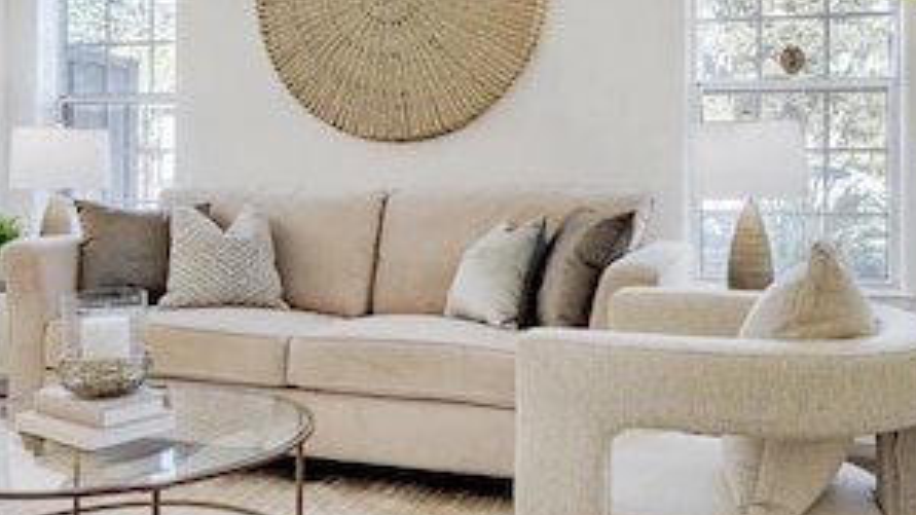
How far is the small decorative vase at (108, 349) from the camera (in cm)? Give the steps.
Edge pixels: (104, 288), (104, 398)
Physical span ≈ 24.3 cm
Span in the image = 398 − 288 = 110 px
Focal length ≈ 1070 px
Distance = focal length × physical span ÷ span in the image = 1070 × 24.3 ÷ 110 = 236.4 cm
